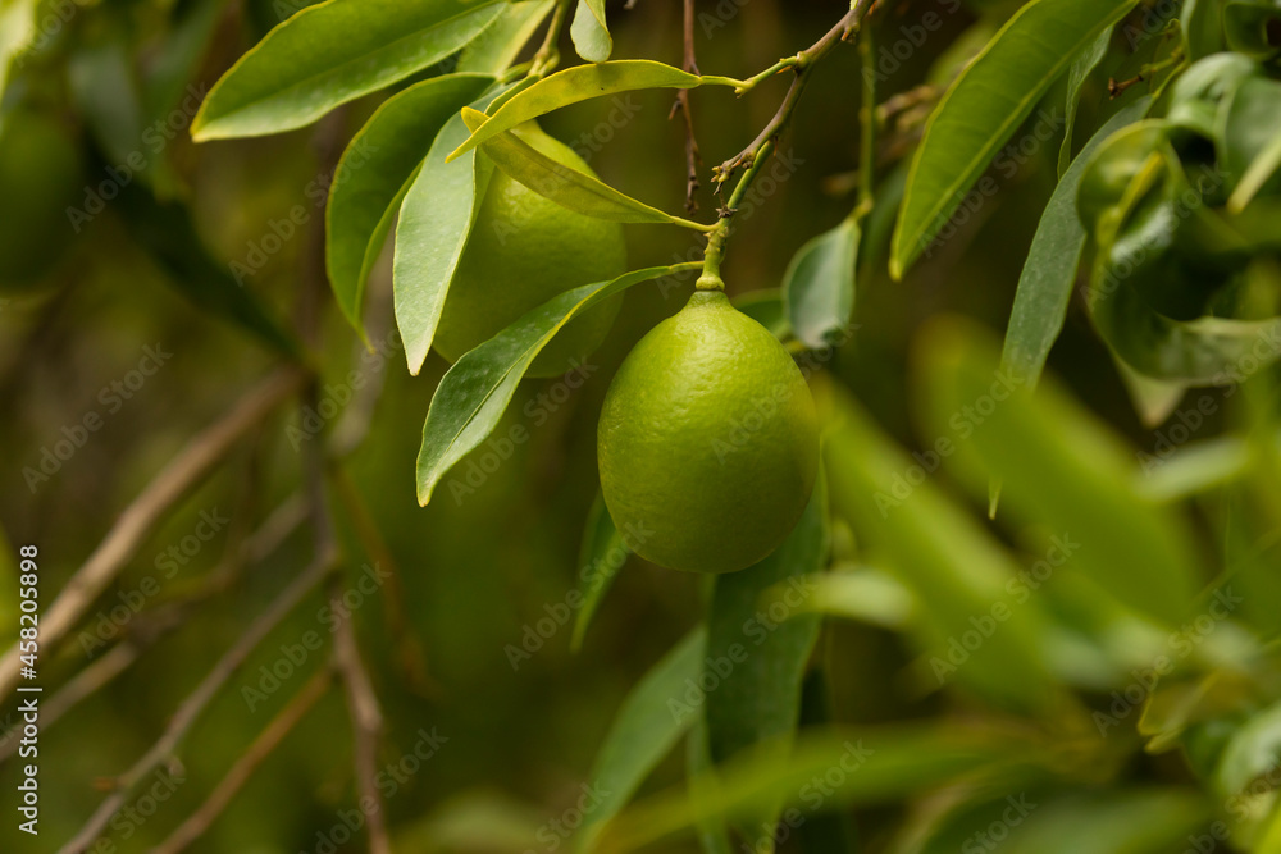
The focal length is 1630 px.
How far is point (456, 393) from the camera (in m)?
0.345
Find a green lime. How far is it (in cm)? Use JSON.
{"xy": [707, 442], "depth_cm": 34.7}
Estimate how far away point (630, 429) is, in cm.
35.5
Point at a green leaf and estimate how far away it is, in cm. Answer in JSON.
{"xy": [764, 649], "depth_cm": 42.4}
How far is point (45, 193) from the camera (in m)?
0.563
